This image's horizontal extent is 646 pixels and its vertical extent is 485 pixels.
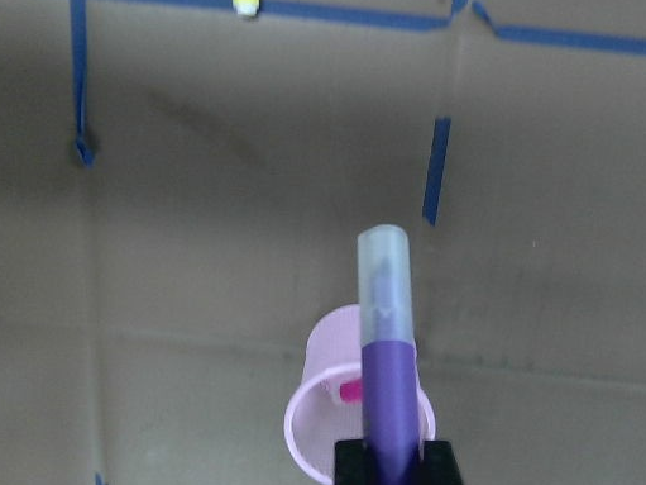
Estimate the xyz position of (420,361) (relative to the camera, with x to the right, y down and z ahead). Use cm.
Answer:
(7.4, 9.0, 43.9)

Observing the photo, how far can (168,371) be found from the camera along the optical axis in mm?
459

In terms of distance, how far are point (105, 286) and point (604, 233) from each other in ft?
1.182

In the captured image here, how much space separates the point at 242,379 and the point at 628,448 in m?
0.313

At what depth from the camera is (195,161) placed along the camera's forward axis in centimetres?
40.4

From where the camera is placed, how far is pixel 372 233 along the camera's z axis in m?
0.180

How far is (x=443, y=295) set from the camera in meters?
0.421

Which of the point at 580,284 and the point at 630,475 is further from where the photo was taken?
the point at 630,475

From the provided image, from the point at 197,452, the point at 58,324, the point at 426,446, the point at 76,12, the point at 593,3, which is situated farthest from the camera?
the point at 197,452

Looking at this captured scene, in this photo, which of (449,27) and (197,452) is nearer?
(449,27)

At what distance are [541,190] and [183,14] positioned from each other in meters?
0.259

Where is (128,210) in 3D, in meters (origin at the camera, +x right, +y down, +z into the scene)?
(-0.136, -0.022, 0.419)

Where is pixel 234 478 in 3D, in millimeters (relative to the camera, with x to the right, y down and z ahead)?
(-74, 196, 487)

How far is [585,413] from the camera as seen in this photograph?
0.443 meters

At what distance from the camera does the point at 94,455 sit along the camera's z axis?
1.608ft

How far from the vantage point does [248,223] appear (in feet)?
1.362

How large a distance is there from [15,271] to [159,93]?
0.175 m

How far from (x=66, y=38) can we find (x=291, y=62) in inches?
5.68

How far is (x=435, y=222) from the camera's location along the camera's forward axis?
404 millimetres

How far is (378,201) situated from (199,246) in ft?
0.433

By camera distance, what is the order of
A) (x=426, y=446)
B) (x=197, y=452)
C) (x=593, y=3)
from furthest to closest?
(x=197, y=452) > (x=593, y=3) > (x=426, y=446)

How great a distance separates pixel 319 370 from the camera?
1.097 ft

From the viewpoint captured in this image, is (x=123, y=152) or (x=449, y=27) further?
(x=123, y=152)
